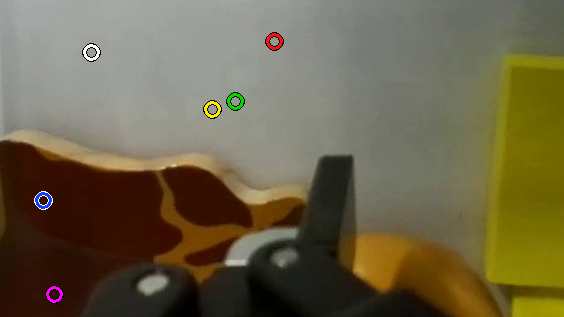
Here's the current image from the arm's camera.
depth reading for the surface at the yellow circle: 208 mm
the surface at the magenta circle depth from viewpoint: 215 mm
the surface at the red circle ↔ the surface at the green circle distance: 20 mm
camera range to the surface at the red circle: 199 mm
